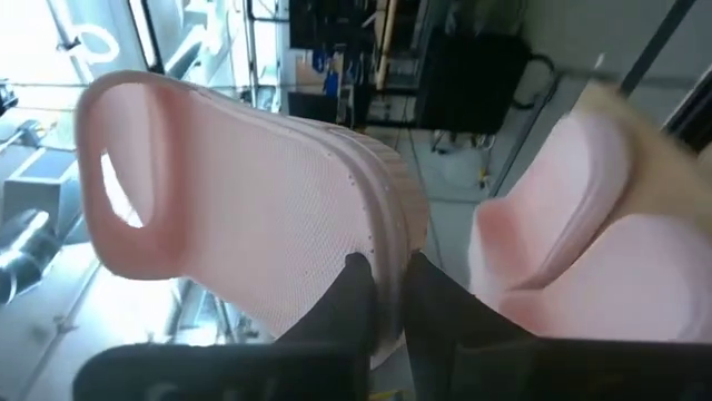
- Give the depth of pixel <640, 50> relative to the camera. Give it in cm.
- 139 centimetres or so.
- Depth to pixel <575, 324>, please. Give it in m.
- It's roughly 0.26 metres from the lens.
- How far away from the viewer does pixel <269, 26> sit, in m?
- The camera is 3.87 metres from pixel <269, 26>.
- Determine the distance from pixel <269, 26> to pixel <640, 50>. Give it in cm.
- It comes to 345 centimetres.
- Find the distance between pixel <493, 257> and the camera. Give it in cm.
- Somewhere near 34 centimetres.
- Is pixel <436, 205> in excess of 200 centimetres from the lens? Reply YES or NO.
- YES
